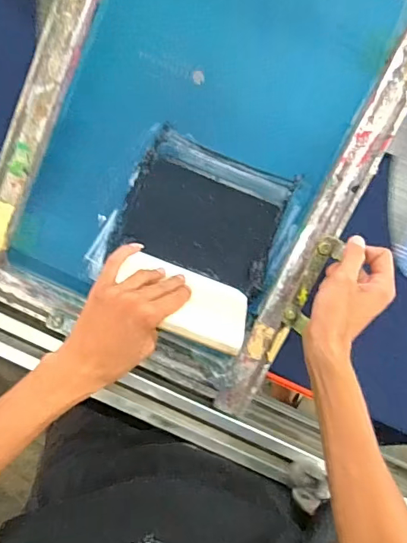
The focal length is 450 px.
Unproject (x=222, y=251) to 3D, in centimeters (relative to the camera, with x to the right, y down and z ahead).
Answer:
(2.2, -2.5, 55.4)

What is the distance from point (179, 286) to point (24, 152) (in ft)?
0.801

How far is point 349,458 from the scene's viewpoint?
428 millimetres

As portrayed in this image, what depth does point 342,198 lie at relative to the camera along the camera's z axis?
0.514 m

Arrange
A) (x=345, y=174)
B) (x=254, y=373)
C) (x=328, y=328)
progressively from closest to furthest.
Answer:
(x=328, y=328)
(x=345, y=174)
(x=254, y=373)

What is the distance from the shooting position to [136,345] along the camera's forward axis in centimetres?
43.2

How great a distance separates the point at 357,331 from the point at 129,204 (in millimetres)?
294

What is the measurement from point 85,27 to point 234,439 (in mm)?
522

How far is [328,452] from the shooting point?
445 mm

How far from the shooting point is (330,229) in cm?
52.0

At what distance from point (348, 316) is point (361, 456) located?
129 millimetres

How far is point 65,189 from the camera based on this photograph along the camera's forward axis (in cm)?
54.4

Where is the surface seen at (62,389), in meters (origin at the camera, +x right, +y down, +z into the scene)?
(-0.128, 0.106, 0.401)

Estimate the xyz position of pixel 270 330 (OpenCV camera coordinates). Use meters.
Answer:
(0.079, 0.070, 0.547)

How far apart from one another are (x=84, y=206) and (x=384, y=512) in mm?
446

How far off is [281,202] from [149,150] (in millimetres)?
169

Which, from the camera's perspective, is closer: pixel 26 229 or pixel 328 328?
pixel 328 328

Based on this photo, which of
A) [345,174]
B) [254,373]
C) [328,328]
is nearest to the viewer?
[328,328]

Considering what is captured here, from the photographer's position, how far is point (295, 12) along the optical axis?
523 millimetres

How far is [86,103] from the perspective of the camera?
0.520 m

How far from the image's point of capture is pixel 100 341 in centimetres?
41.7

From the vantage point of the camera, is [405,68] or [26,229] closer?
[405,68]

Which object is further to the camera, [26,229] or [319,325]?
[26,229]
